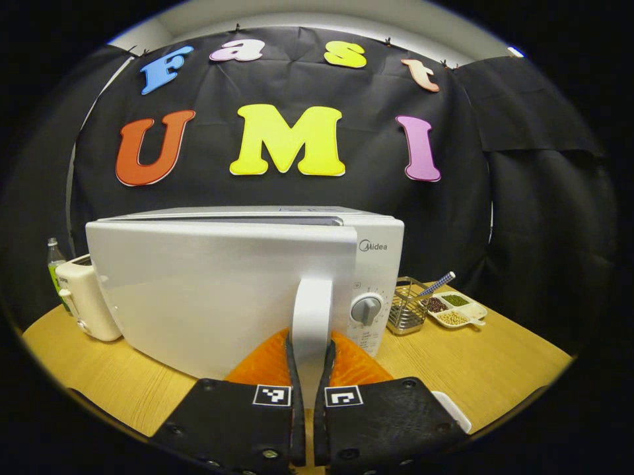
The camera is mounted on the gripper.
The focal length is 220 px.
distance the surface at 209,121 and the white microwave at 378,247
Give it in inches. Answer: 25.1 inches
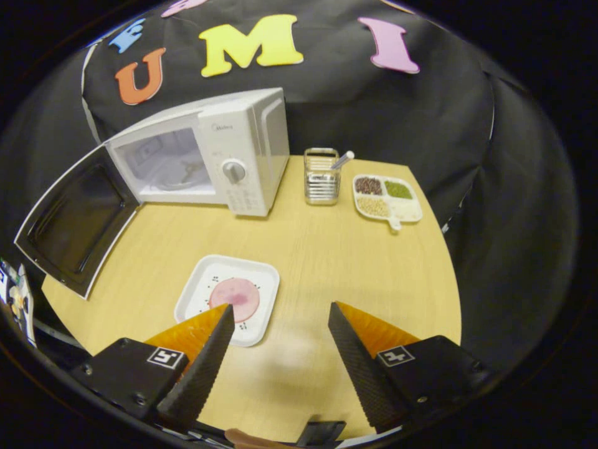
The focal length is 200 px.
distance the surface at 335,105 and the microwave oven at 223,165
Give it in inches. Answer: 18.4 inches
